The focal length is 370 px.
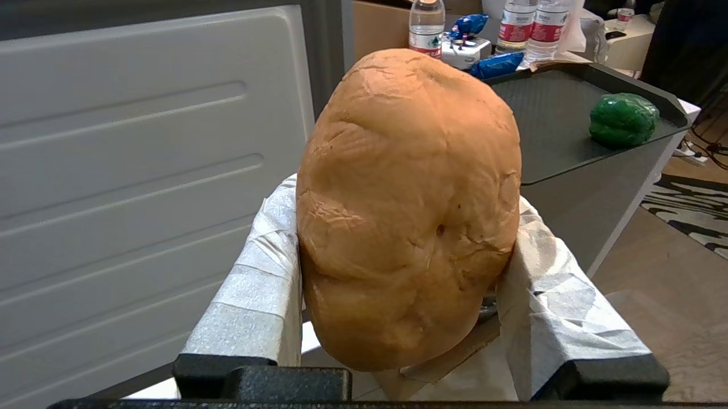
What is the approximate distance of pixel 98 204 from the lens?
0.768ft

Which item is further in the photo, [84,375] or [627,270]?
[627,270]

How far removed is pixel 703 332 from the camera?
1264mm

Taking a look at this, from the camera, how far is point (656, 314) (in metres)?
1.318

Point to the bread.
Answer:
[406, 204]

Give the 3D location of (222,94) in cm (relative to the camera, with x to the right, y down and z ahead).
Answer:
(-8.4, -6.9, 22.1)

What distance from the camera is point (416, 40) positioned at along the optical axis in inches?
27.23

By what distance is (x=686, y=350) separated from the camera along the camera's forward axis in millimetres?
1217

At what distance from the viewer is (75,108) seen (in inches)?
7.76

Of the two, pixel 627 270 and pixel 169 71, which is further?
pixel 627 270

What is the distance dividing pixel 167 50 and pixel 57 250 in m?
0.154

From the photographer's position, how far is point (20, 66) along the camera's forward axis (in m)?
0.179

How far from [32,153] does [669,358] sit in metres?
1.625

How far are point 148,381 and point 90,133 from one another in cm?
26.2

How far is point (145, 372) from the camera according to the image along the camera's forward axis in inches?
13.70

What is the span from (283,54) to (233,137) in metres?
0.062

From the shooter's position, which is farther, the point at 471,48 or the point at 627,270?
the point at 627,270

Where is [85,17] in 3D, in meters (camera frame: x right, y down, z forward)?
(-0.134, -0.093, 0.179)
